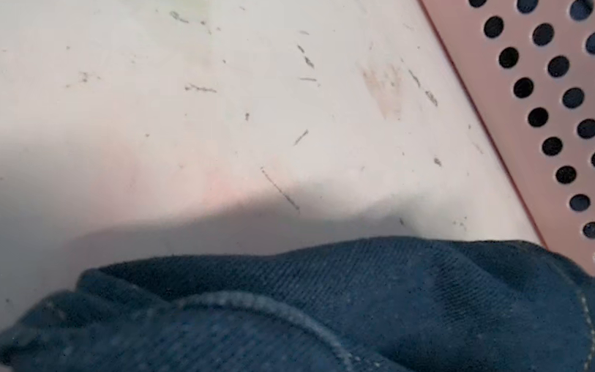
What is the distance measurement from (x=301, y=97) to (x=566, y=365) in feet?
0.379

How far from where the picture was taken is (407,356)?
0.391 feet

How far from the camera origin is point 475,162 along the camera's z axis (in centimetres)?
25.6

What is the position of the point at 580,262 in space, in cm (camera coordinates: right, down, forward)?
(14.3, 4.0, 27.0)

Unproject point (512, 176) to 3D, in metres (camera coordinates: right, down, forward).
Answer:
(0.107, -0.001, 0.274)

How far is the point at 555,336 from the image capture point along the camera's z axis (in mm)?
145

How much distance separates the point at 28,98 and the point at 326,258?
0.078 metres

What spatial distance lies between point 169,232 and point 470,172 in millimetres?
168

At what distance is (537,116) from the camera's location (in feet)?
0.874

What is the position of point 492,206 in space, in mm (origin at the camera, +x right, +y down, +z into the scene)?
(92, 12, 254)

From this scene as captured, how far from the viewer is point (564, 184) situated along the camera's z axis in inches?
10.45

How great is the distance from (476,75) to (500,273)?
146 mm

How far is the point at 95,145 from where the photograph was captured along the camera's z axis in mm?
122

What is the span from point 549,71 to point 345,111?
0.115m

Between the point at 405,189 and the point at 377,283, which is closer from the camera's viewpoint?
the point at 377,283

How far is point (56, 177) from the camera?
0.112 m

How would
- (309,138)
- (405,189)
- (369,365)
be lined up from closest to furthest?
(369,365) → (309,138) → (405,189)

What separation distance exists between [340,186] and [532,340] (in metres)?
0.076

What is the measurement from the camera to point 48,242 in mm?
104

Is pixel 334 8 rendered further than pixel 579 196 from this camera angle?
No

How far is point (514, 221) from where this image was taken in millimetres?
263

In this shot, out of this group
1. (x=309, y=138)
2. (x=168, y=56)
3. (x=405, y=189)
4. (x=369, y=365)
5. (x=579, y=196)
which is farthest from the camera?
(x=579, y=196)

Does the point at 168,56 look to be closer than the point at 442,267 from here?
No
